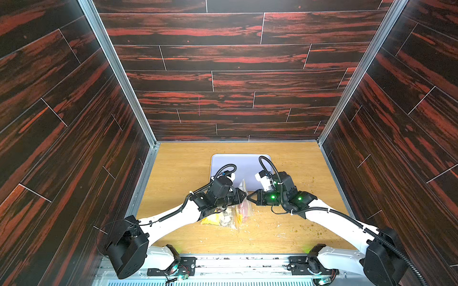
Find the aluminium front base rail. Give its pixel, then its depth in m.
(212, 269), 0.758 m
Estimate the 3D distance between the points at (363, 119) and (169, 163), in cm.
108.9
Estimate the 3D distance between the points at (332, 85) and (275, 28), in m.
0.44
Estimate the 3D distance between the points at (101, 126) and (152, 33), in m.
0.45
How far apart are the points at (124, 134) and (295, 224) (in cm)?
99.6
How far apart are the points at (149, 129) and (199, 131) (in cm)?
33.0
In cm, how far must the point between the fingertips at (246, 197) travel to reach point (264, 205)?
11.7
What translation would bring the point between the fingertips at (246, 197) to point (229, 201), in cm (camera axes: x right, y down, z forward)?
-7.7, -0.6, -10.1
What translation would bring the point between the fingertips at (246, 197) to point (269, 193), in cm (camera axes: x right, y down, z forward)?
8.3, -3.7, -9.2
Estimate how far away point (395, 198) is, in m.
0.69
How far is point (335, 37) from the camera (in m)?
0.76
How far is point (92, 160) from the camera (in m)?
0.71
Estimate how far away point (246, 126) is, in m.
1.16
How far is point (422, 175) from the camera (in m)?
0.60
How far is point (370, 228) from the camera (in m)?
0.45
